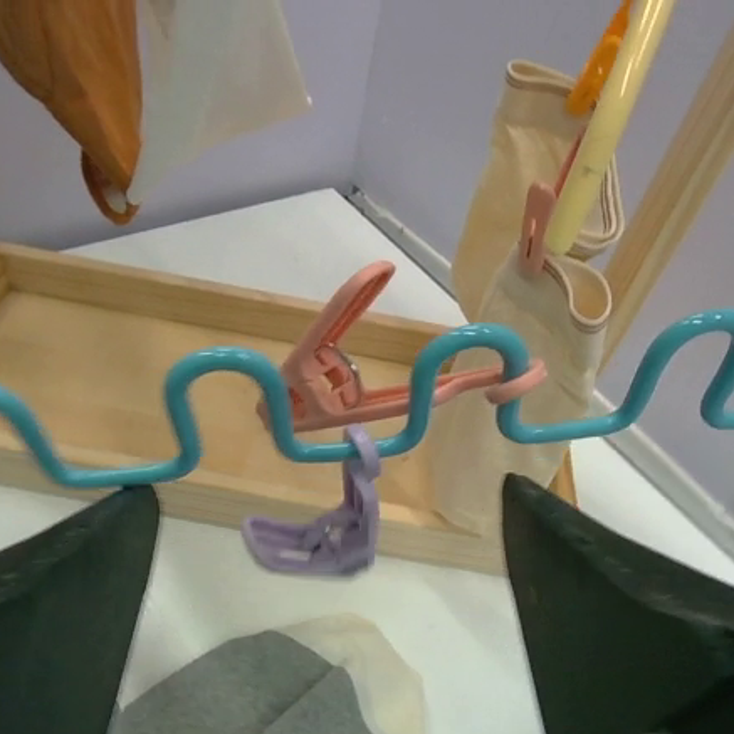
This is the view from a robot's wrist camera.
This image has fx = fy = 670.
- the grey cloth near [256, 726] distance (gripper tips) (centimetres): 34.3
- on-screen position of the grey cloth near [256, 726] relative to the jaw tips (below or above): below
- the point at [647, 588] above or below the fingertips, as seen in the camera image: below
